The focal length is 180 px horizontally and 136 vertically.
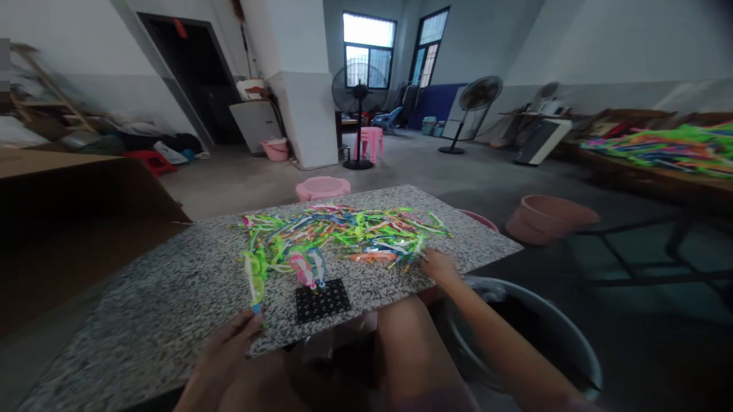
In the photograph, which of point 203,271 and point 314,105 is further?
point 314,105

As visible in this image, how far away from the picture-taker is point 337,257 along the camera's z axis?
539 mm

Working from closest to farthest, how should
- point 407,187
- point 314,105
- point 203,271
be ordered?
point 203,271 → point 407,187 → point 314,105

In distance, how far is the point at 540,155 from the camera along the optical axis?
2.589 metres

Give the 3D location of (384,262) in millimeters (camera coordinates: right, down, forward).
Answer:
(75, 205, 521)

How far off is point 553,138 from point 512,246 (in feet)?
9.476

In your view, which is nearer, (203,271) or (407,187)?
(203,271)

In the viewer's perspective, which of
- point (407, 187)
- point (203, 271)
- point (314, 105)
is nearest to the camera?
point (203, 271)

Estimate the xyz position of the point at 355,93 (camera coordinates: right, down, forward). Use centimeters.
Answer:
(-2.6, -154.4, 182.8)

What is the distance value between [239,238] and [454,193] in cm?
198.8

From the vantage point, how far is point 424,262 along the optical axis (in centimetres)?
47.1

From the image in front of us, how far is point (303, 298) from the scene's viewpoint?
1.411 feet

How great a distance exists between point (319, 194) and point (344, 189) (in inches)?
6.26

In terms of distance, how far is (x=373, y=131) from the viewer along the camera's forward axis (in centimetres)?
247.8

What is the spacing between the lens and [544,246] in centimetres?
122.6

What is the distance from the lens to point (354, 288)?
0.454 meters

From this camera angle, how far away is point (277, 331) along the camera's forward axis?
369 mm

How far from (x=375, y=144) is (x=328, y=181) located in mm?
1843

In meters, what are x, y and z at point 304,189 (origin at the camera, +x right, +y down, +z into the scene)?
(-0.323, -0.154, 1.087)

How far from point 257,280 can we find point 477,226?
73.2 cm

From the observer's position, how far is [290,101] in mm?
1864

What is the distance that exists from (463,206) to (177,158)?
347.4 cm
